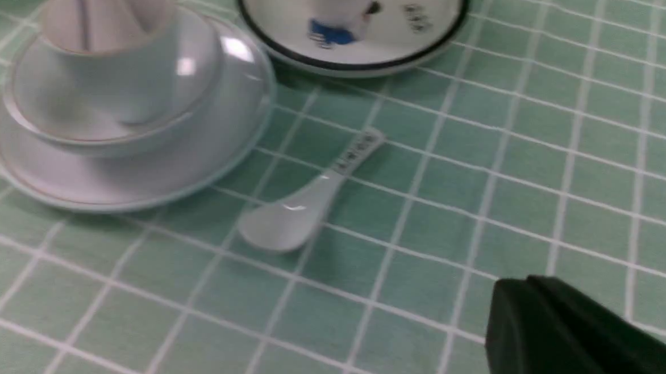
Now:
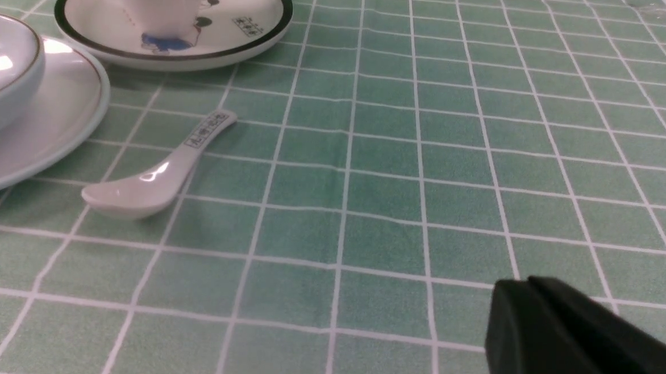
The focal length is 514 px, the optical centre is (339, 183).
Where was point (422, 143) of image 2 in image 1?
[567, 197]
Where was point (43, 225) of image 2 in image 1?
[203, 231]
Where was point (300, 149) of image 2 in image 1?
[439, 186]
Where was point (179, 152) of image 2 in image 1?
[325, 177]
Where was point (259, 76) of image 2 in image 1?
[412, 85]
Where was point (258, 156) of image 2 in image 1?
[397, 188]
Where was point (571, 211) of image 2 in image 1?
out of view
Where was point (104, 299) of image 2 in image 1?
[245, 320]
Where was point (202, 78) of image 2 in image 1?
[356, 80]
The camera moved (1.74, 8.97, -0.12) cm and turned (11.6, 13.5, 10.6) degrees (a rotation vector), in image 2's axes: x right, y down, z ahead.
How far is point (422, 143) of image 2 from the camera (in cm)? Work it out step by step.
Match in image 1: (567, 197)
Lens distortion: small
Corrected for the turn = (567, 197) rotated by (-11.6, -13.5, -10.6) degrees = (445, 269)
Shift in y = 269 - 143 = 126 px
Pixels from centre = 269 - 183 = 86 px
Depth = (focal length * move down - pixels from centre * move ahead) / shift = (514 * 8.97 - 86 * (-0.12)) / 126 = (4610.58 - (-10.32)) / 126 = 4620.9 / 126 = 36.7 cm
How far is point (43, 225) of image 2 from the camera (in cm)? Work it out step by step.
Match in image 1: (203, 231)
Lens distortion: small
Corrected for the turn = (203, 231) rotated by (-11.6, -13.5, -10.6) degrees = (76, 391)
Shift in y = 391 - 225 = 166 px
Pixels from centre = 391 - 183 = 208 px
Depth = (focal length * move down - pixels from centre * move ahead) / shift = (514 * 8.97 - 208 * (-0.12)) / 166 = (4610.58 - (-24.96)) / 166 = 4635.54 / 166 = 27.9 cm
